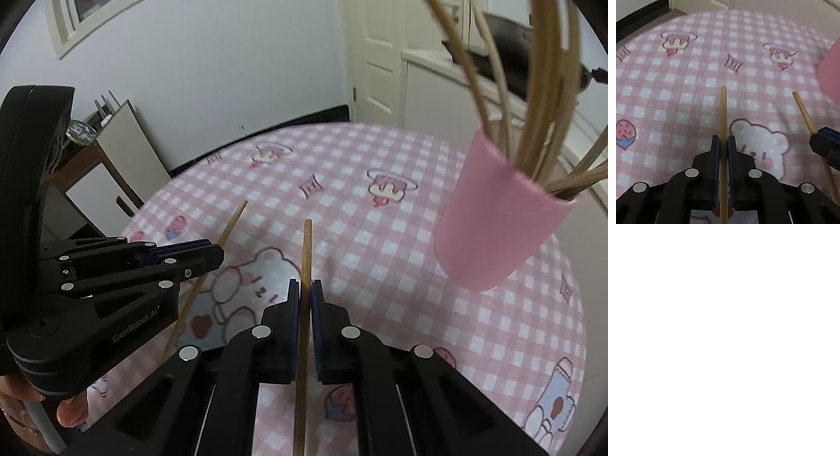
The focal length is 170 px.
the bamboo chopstick at (x=723, y=116) z-depth (centimetres) ... 14.6
further back: the bench at (x=673, y=99) or the spot at (x=758, y=170) ... bench at (x=673, y=99)
the checked tablecloth at (x=646, y=83) distance from lens (centimetres) ... 17.9
